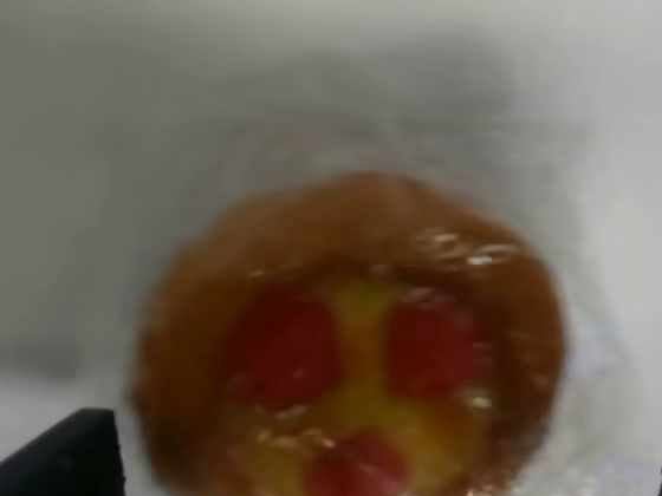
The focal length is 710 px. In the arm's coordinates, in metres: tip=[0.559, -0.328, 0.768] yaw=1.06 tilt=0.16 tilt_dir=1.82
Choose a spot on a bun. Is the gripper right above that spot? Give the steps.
Bun: pixel (356, 367)
Where the gripper would land: (402, 466)
Gap right in the picture: about -0.008 m
Gap up in the picture: about 0.018 m
Picture right, in the arm's axes = (cos(yaw), sin(yaw)) = (cos(1.06), sin(1.06)) = (0.489, 0.872)
Picture up, in the arm's axes = (-sin(yaw), cos(yaw)) = (-0.872, 0.489)
Move = gap right * picture right + gap up * picture up = -0.008 * (0.489, 0.872) + 0.018 * (-0.872, 0.489) = (-0.020, 0.002) m
Goal = tip + move = (0.559, -0.328) + (-0.020, 0.002) = (0.539, -0.326) m
Length of the move = sqrt((-0.020)^2 + 0.002^2) = 0.02010 m
Lined up (within 0.02 m)? 0.02010 >= 0.02, so no
